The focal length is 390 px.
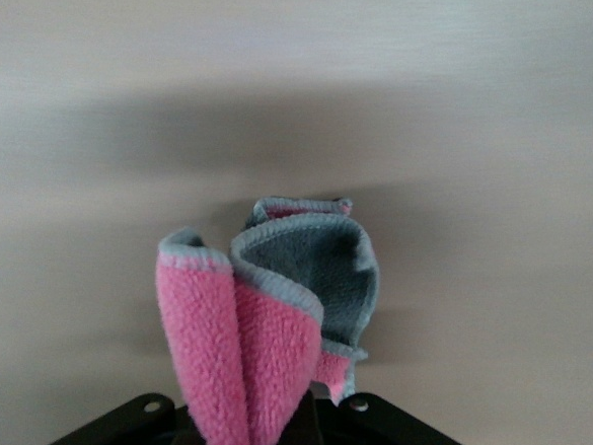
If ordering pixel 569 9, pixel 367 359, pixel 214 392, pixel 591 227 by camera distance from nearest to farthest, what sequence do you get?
pixel 214 392
pixel 569 9
pixel 591 227
pixel 367 359

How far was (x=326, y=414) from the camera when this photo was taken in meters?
0.113

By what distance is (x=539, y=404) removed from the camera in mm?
167

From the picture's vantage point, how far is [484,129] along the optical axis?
0.440 feet

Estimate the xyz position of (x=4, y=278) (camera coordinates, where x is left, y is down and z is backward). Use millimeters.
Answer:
(127, 24, -169)

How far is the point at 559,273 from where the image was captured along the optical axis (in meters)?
0.148

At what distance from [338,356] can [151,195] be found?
0.093 metres

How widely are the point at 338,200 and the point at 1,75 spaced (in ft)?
0.432

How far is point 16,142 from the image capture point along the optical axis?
0.491ft

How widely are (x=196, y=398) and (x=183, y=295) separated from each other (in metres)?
0.022

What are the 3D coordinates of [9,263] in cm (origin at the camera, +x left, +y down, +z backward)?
(12.3, 1.7, -16.7)

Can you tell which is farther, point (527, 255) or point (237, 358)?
point (527, 255)

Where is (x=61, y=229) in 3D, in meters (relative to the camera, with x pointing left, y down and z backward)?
(0.097, 0.003, -0.160)

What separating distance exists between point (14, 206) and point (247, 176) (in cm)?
9.8

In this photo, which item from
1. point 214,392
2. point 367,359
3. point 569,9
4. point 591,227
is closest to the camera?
point 214,392

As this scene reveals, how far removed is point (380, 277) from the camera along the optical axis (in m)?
0.155

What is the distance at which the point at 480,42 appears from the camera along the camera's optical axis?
0.413ft

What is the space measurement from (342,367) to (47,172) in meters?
0.135

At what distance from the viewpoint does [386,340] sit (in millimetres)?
163

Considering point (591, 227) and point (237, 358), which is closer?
point (237, 358)

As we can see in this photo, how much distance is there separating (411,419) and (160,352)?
116 millimetres

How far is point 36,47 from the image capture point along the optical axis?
0.138 meters

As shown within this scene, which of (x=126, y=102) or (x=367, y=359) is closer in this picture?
(x=126, y=102)
